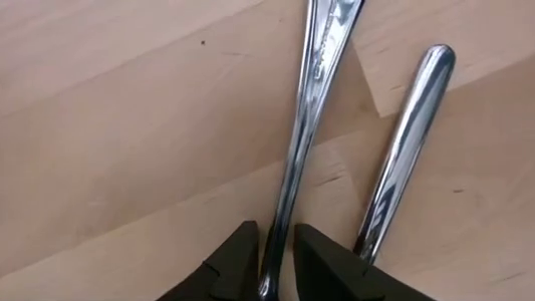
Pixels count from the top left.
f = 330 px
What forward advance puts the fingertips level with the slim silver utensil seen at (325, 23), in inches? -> 0.4 in
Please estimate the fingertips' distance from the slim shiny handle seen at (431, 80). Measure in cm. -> 6.7 cm
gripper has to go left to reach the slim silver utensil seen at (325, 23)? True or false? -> False
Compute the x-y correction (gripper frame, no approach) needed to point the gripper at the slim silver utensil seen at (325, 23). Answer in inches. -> Right 0.5 in, then up 2.6 in
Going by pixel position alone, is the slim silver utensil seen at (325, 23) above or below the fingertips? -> Above
